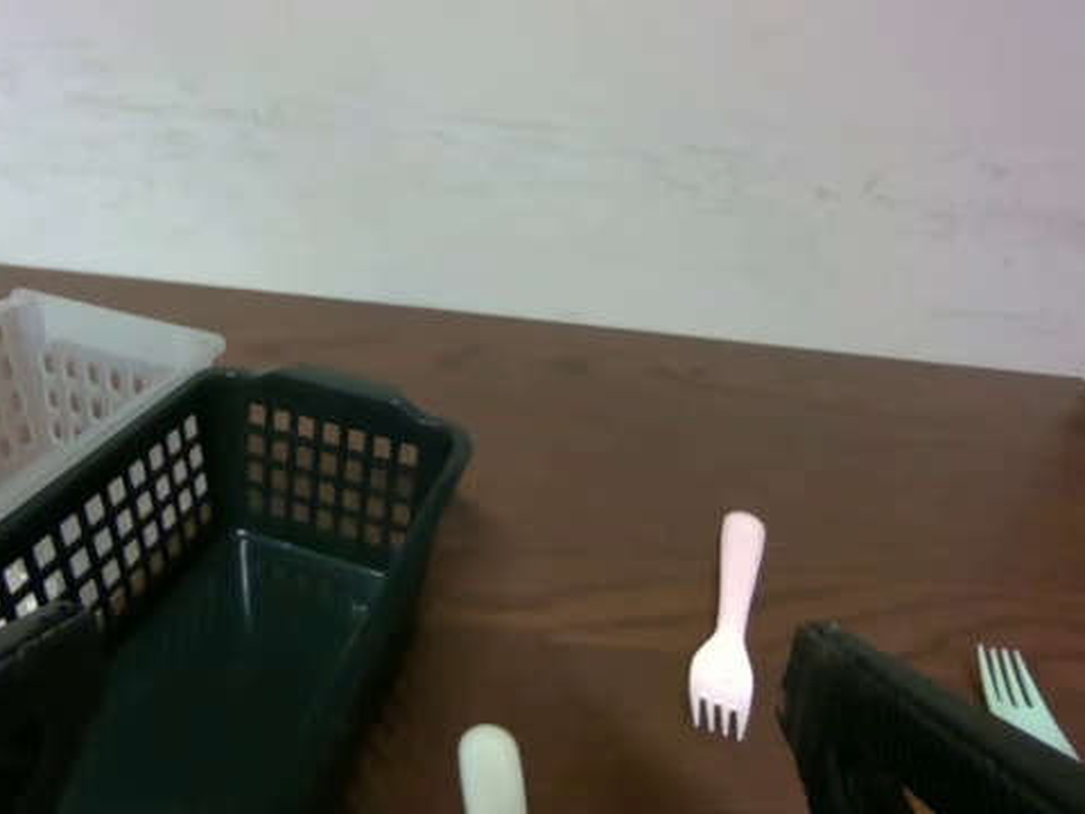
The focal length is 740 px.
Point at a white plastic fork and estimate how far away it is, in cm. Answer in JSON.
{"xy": [722, 677], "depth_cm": 30.7}
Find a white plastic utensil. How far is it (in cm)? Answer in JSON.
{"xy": [491, 765], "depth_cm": 26.6}
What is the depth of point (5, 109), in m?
0.547
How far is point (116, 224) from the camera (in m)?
0.592
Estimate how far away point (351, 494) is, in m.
0.337
